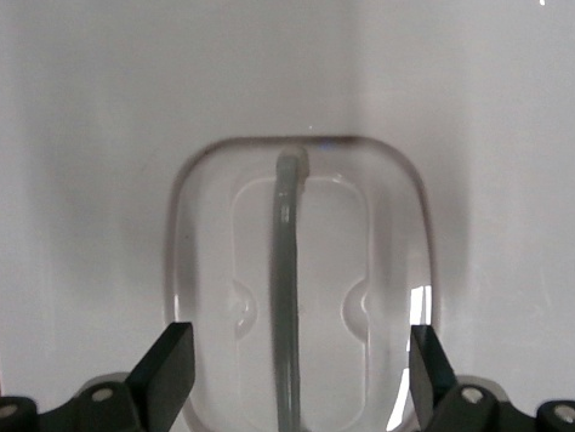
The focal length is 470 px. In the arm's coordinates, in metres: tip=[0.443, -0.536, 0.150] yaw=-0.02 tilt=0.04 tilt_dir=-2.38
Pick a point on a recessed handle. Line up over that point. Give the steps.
Recessed handle: at (289, 296)
Spot straight below the gripper: (302, 349)
Error right in the picture ≈ -0.003 m
Error up in the picture ≈ 0.021 m
Picture right, in the arm's axes = (cos(yaw), sin(yaw)) = (cos(-0.02), sin(-0.02)) = (1.000, -0.020)
Picture up, in the arm's axes = (-sin(yaw), cos(yaw)) = (0.020, 1.000)
Move = error right × picture right + error up × picture up = -0.003 × (1.000, -0.020) + 0.021 × (0.020, 1.000) = (-0.003, 0.021) m
Goal = tip + move = (0.443, -0.536) + (-0.003, 0.021) = (0.440, -0.515) m
Distance to move = √((-0.003)² + 0.021²) = 0.021 m
Lined up before moving (within 0.02 m)? 0.021 ≥ 0.02, so no
